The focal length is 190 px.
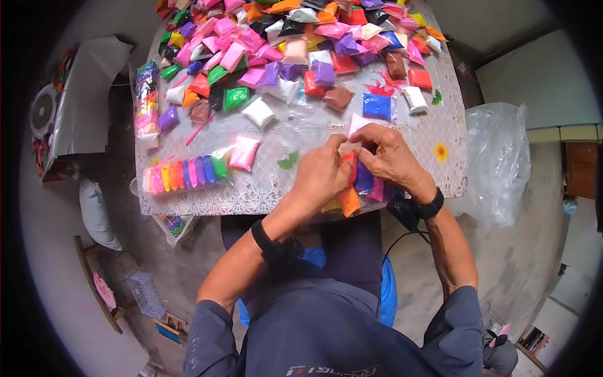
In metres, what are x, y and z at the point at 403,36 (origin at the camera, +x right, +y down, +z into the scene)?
(0.214, -0.365, 0.322)

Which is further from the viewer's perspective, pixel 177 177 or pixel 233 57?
pixel 177 177

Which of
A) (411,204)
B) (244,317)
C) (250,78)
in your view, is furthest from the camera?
(244,317)

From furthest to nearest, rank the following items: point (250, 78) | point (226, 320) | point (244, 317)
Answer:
point (244, 317)
point (250, 78)
point (226, 320)

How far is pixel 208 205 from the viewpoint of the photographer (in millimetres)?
389

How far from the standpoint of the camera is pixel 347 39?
0.977 feet

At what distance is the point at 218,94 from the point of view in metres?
0.336

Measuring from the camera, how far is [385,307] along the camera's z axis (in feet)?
1.703

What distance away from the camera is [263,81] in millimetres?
335

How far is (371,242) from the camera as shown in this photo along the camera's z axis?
0.465 meters

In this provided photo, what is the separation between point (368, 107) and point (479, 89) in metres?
1.398

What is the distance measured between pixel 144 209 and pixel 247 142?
38.1cm

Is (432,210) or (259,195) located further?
(259,195)

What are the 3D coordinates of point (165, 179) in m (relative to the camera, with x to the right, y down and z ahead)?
(-0.333, -0.021, 0.339)

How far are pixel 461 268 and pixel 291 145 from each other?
391mm

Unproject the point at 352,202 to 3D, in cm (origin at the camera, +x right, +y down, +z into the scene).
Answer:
(7.4, 2.7, 36.9)

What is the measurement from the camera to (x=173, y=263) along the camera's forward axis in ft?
3.252

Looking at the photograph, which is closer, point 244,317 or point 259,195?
point 259,195

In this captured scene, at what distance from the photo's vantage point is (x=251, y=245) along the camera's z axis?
0.263m

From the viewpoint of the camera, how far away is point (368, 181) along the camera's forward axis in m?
0.374

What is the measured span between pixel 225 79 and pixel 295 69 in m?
0.156

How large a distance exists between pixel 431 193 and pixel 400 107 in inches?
8.77

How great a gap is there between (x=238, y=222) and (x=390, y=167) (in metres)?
0.406
